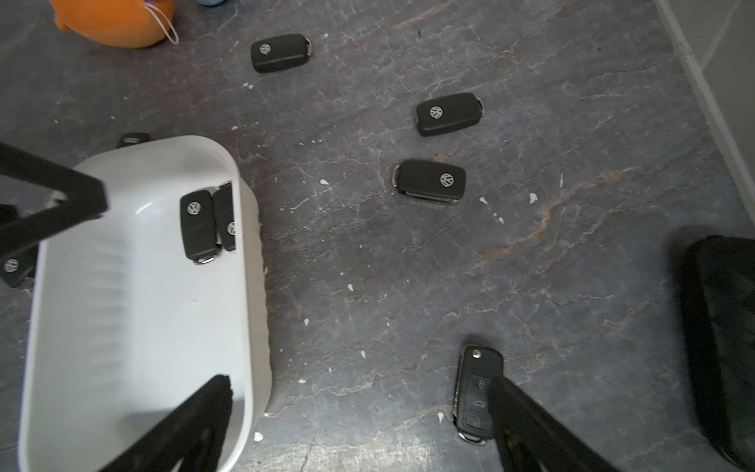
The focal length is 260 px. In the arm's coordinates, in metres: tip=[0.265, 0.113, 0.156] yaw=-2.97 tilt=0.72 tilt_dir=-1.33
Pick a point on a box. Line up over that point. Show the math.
Box: pixel (135, 306)
Spot straight below the gripper: (375, 341)
Gap right in the picture ≈ -0.233 m
Gap up in the picture ≈ 0.028 m
Picture right, in the arm's axes = (cos(yaw), sin(yaw)) = (cos(-2.97), sin(-2.97)) = (-0.985, -0.171)
Picture up, in the arm's axes = (-sin(yaw), cos(yaw)) = (0.171, -0.985)
Move = gap right × picture right + gap up × picture up = -0.233 × (-0.985, -0.171) + 0.028 × (0.171, -0.985) = (0.234, 0.012) m
New position = tip + move = (0.265, 0.113) + (0.234, 0.012) = (0.499, 0.125) m
Length of the move = √(0.234² + 0.012²) = 0.234 m
Lined up before moving (within 0.02 m)? 0.234 ≥ 0.02, so no
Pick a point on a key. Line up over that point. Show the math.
Key: pixel (476, 388)
Spot straight below the gripper: (375, 341)
Gap right in the picture ≈ 0.082 m
Gap up in the picture ≈ -0.030 m
Picture right, in the arm's axes = (cos(yaw), sin(yaw)) = (cos(-2.97), sin(-2.97)) = (-0.985, -0.171)
Picture up, in the arm's axes = (-sin(yaw), cos(yaw)) = (0.171, -0.985)
Move = gap right × picture right + gap up × picture up = 0.082 × (-0.985, -0.171) + (-0.030) × (0.171, -0.985) = (-0.086, 0.016) m
New position = tip + move = (0.265, 0.113) + (-0.086, 0.016) = (0.179, 0.129) m
Length of the move = √((-0.086)² + 0.016²) = 0.087 m
Lined up before moving (within 0.02 m)? 0.087 ≥ 0.02, so no
